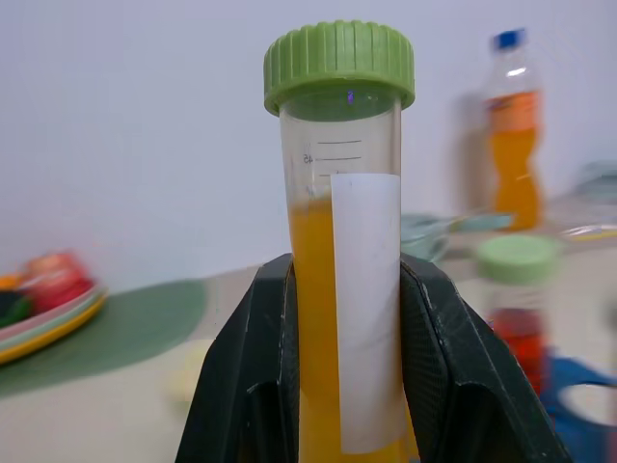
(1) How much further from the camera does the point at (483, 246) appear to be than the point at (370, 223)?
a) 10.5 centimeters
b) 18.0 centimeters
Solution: a) 10.5 centimeters
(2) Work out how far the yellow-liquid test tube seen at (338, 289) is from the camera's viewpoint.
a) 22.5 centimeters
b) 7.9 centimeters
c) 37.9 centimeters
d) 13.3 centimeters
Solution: b) 7.9 centimeters
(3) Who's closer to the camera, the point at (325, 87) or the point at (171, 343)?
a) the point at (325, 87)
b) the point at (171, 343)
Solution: a) the point at (325, 87)
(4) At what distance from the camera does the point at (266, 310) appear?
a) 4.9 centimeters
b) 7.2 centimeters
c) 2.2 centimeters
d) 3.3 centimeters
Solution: b) 7.2 centimeters
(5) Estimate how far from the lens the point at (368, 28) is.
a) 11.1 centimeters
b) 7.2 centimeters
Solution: b) 7.2 centimeters
